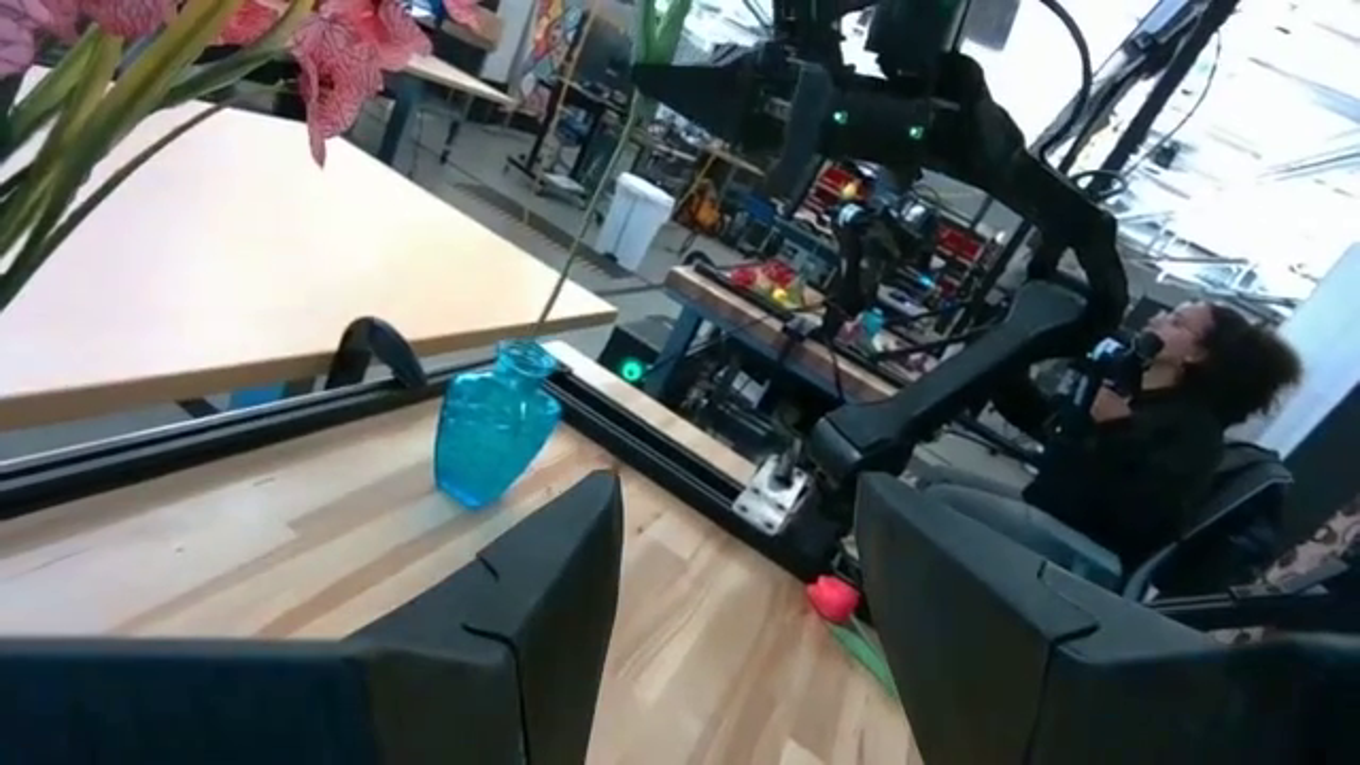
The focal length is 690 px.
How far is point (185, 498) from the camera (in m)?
0.41
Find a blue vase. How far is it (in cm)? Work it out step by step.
Position in the image: (498, 413)
Endpoints: (444, 492), (541, 347)
Span in the image = sqrt((541 - 444)^2 + (492 - 347)^2) = 174 px
True span ≈ 13.3 cm
Depth = focal length * true span / span in the image = 690 * 13.3 / 174 = 52.7 cm
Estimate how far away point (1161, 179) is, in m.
4.35
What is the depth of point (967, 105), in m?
0.46
